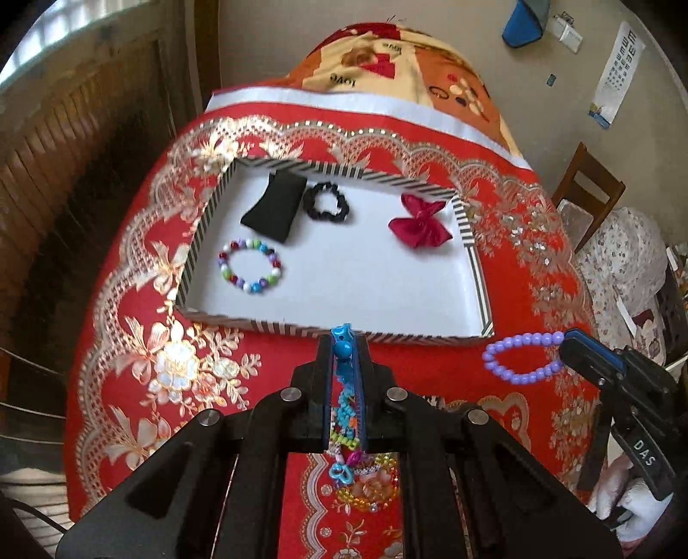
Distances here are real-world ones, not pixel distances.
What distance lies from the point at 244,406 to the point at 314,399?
17.6 cm

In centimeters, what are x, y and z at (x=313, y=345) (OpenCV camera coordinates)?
(-2.6, 6.3, 25.4)

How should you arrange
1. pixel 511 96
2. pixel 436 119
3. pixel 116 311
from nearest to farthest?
pixel 116 311
pixel 436 119
pixel 511 96

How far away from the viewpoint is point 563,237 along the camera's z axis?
0.425m

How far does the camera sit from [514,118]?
61.0cm

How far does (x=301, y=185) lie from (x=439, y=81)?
47.4 cm

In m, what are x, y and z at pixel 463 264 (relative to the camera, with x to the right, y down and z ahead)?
(0.163, -0.023, 0.326)

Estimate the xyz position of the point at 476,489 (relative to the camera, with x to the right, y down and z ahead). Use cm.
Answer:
(3.3, 5.1, 4.4)

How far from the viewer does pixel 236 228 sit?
299 mm

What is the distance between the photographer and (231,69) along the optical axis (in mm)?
550

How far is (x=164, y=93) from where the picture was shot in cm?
40.6

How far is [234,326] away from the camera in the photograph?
23.7cm

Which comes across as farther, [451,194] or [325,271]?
[451,194]

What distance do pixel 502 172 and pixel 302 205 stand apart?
0.420m

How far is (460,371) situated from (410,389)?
6.6 centimetres

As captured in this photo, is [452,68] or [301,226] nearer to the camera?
[301,226]

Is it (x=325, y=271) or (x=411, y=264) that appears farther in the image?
(x=411, y=264)

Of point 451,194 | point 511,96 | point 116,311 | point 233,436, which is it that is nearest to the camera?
point 233,436

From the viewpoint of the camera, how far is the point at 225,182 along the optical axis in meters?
0.302

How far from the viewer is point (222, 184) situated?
0.963 feet

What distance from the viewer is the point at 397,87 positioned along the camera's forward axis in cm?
40.9

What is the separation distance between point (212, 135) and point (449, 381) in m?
0.498

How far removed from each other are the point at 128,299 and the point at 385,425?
309 mm
